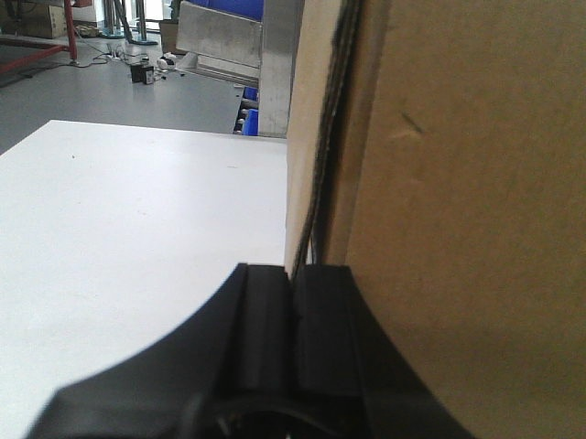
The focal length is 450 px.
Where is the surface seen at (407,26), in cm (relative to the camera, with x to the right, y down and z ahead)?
(2.6, -3.5, 9.4)

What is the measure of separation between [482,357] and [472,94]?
7.6cm

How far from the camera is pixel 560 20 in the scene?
0.307 ft

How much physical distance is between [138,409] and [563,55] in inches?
4.07

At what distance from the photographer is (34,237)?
1.440ft

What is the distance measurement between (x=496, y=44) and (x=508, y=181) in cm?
3.1

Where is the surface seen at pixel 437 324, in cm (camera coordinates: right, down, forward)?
(4.2, 3.4, 12.4)

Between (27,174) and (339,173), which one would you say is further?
(27,174)

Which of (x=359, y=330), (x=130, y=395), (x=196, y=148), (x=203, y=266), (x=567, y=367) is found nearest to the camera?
(x=130, y=395)

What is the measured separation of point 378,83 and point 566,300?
2.92 inches

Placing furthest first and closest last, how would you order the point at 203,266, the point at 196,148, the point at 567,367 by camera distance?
the point at 196,148
the point at 203,266
the point at 567,367

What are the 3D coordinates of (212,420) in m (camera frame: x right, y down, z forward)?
(-0.010, 0.031, 0.063)

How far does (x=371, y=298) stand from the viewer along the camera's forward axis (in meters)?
0.117

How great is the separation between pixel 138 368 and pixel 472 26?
0.090 metres

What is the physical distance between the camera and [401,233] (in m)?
0.112

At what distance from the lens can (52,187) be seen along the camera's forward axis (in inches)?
20.66

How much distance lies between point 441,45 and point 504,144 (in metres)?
0.027

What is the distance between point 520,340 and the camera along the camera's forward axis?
126mm

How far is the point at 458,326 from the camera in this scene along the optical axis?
12.5 centimetres

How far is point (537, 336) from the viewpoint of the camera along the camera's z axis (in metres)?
0.123

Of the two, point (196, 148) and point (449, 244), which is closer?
point (449, 244)

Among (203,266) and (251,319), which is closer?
(251,319)

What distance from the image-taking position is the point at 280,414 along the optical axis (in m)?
0.072
